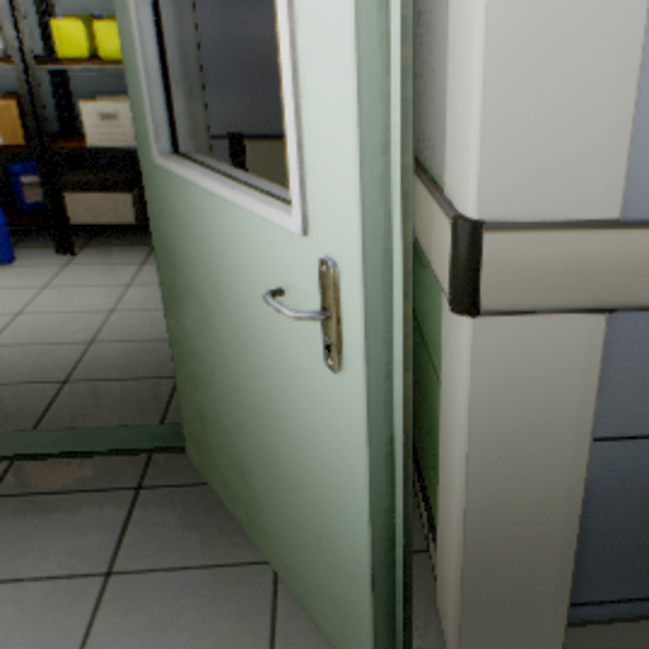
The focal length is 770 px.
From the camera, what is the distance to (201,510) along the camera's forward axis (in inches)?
105

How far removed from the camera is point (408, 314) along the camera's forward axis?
1.43m

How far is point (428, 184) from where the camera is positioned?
1855 mm

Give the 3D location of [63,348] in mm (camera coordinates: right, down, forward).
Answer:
(-1284, 168, 4189)

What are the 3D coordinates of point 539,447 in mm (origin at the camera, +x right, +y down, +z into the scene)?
(479, 275, 1646)

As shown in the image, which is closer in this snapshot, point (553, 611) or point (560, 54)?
point (560, 54)

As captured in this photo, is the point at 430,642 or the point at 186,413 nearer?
the point at 430,642

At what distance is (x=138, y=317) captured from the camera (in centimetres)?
462

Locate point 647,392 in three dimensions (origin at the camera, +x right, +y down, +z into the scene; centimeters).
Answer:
(72, 15, 164)

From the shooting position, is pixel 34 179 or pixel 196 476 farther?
pixel 34 179

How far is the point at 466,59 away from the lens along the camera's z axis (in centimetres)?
147

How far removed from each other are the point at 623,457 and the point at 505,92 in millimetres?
841

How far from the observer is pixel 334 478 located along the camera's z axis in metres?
1.70

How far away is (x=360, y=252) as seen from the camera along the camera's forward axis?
1.39 meters

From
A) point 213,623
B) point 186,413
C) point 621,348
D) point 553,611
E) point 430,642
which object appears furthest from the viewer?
point 186,413

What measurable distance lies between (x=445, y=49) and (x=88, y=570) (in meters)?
1.77

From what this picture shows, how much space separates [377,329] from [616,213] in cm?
51

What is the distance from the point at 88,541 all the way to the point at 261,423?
0.86 metres

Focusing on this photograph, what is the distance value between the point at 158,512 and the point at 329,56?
179 cm

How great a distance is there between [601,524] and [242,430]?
1048 mm

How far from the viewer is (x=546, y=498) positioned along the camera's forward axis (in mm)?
1690

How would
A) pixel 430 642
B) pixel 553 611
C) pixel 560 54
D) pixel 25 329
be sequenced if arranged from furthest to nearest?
pixel 25 329 → pixel 430 642 → pixel 553 611 → pixel 560 54

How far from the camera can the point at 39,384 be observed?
3762 millimetres
